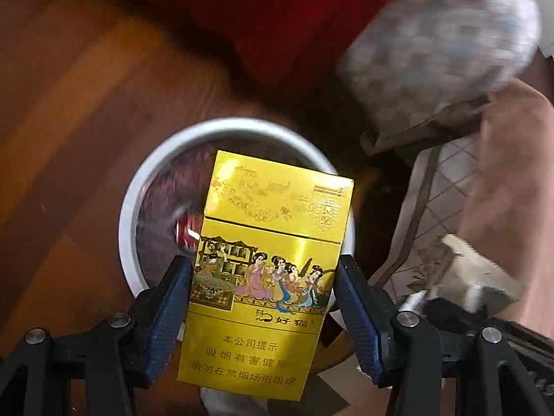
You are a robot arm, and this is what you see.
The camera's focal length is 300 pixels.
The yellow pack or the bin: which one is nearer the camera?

The yellow pack

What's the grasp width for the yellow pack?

About 2.0 in

